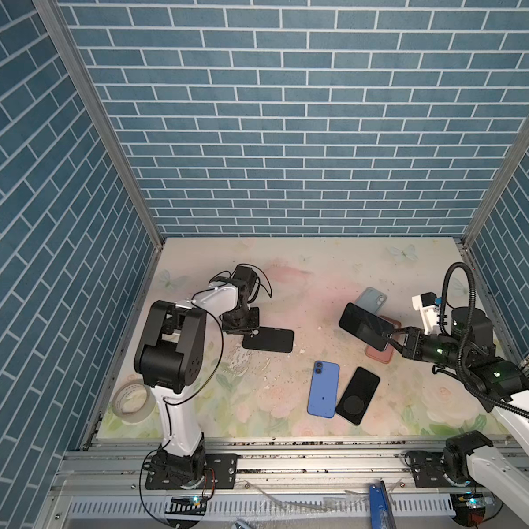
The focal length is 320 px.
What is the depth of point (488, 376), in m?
0.541
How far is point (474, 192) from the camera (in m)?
1.119
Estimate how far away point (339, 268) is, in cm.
116.3
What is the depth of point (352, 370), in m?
0.915
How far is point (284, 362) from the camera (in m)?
0.928
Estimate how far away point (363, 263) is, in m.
1.170
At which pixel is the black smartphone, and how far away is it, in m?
(360, 390), 0.868 m
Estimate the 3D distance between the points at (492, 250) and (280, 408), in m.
0.888
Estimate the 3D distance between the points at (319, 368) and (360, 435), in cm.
19.6
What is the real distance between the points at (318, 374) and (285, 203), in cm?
58.1
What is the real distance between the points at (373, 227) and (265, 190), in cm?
43.2
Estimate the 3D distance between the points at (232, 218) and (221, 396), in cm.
61.8
